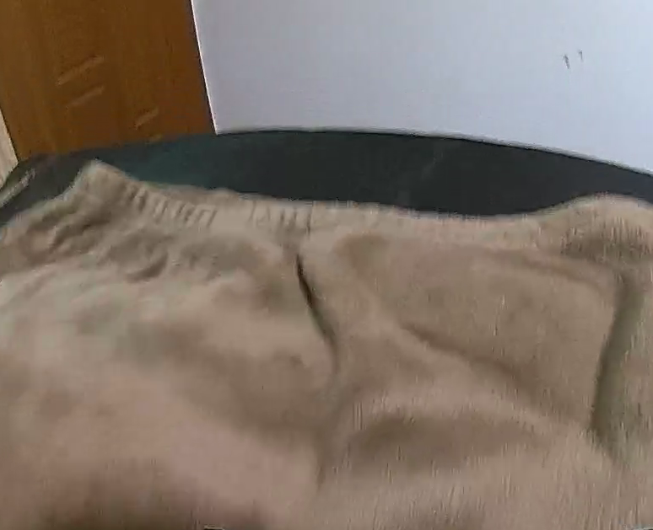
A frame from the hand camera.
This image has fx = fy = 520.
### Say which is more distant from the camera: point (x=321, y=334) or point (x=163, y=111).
Point (x=163, y=111).

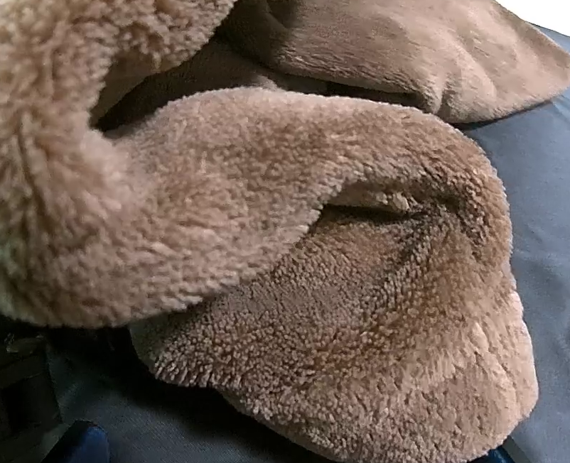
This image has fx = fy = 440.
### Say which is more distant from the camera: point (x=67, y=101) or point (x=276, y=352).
Point (x=276, y=352).

